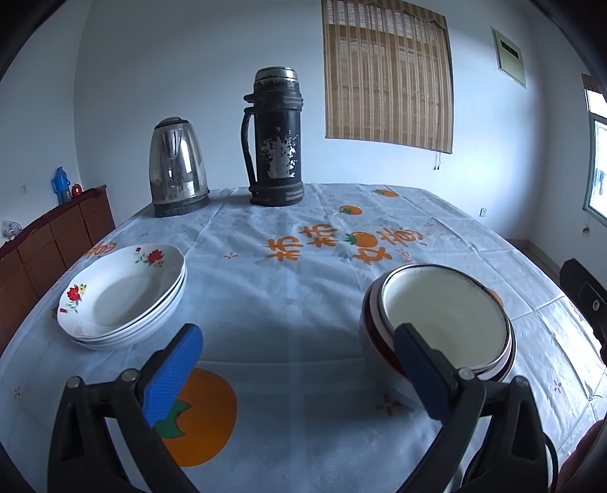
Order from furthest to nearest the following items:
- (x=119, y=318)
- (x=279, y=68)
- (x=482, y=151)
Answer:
1. (x=482, y=151)
2. (x=279, y=68)
3. (x=119, y=318)

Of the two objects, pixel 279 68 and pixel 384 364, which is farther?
pixel 279 68

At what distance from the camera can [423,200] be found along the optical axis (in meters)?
0.61

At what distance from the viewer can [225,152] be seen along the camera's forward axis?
162.6 cm

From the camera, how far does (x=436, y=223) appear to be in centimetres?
44.4

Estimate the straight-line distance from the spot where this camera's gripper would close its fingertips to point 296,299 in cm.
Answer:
11.9

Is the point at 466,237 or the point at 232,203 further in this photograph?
the point at 232,203

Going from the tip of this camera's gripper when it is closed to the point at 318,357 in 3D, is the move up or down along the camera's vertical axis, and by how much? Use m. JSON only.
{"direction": "down", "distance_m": 0.048}

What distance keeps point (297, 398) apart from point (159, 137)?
0.58m

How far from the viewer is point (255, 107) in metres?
0.43

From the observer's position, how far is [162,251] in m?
0.27

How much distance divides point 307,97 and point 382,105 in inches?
23.89

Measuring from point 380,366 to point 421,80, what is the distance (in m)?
2.21

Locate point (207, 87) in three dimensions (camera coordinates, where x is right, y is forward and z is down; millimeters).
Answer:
(-692, 1335, -1330)

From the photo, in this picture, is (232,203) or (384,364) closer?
(384,364)

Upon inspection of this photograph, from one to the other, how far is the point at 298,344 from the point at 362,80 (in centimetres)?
195.3

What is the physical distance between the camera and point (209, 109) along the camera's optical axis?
143.2 cm

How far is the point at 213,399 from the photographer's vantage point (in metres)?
0.15

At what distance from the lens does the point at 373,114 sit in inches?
59.67

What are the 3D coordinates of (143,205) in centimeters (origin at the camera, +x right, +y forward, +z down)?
(-145.4, 181.8, -51.2)

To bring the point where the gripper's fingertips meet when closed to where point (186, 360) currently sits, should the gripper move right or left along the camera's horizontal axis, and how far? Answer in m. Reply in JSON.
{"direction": "left", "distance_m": 0.049}

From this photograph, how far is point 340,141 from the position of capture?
1.62 meters

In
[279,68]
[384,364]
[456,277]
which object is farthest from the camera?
[279,68]

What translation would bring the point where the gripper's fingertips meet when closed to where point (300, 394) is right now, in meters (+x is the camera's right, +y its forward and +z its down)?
(0.003, 0.024, 0.067)

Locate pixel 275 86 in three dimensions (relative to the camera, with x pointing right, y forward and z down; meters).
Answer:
(-0.045, 0.393, -0.370)

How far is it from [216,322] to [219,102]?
1812mm

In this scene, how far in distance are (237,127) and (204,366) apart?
1.79 meters
